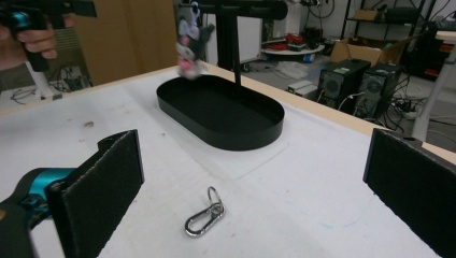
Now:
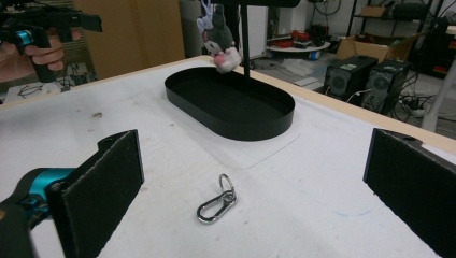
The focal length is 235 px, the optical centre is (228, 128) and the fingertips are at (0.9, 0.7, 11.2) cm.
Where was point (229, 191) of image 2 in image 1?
[217, 203]
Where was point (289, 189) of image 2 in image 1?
[277, 201]
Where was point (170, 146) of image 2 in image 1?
[160, 157]
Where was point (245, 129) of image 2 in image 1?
[235, 138]
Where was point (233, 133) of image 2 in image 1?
[223, 143]
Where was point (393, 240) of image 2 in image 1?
[375, 251]
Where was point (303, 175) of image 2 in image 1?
[291, 186]
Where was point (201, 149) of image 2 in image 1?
[191, 160]
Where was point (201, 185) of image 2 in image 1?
[190, 197]
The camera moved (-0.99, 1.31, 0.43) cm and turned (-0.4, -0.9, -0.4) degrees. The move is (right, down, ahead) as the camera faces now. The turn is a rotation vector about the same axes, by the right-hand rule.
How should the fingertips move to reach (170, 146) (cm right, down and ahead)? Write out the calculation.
Same point in image 1: (160, 157)
Lens distortion: small
Without the rotation = (160, 157) rotated by (0.4, 0.9, 0.4) degrees = (164, 155)
Disparity in y = 155 - 146 = 9 px, too small to triangulate
Depth ≈ 34.6 cm
Right of the camera = (x - centre x) · depth / focal length = (170 - 228) · 34.6 / 235 = -8.5 cm
Down from the camera = (y - centre y) · depth / focal length = (146 - 128) · 34.6 / 235 = 2.7 cm
Offset = (right, down, depth) - fingertips = (-8.5, 2.7, 34.6) - (0.9, 0.7, 11.2) = (-9.4, 2.0, 23.4) cm
Is that point where the fingertips would close? no
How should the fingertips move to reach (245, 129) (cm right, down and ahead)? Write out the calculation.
Same point in image 1: (235, 138)
Lens distortion: small
Without the rotation = (235, 138) rotated by (0.4, 0.9, 0.4) degrees = (239, 136)
Disparity in y = 136 - 129 = 7 px, too small to triangulate
Depth ≈ 33.9 cm
Right of the camera = (x - centre x) · depth / focal length = (245 - 228) · 33.9 / 235 = 2.5 cm
Down from the camera = (y - centre y) · depth / focal length = (129 - 128) · 33.9 / 235 = 0.1 cm
Offset = (right, down, depth) - fingertips = (2.5, 0.1, 33.9) - (0.9, 0.7, 11.2) = (1.6, -0.6, 22.7) cm
Is that point where the fingertips would close? no
